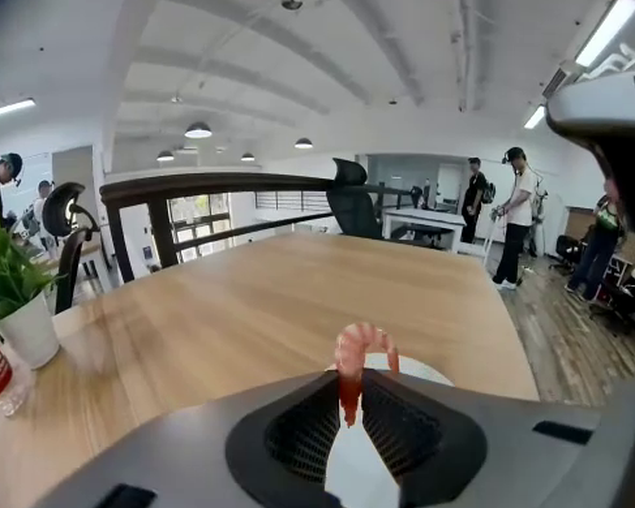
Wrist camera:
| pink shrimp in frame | Y. |
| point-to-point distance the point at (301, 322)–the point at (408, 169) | 613 cm. |
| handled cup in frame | N. |
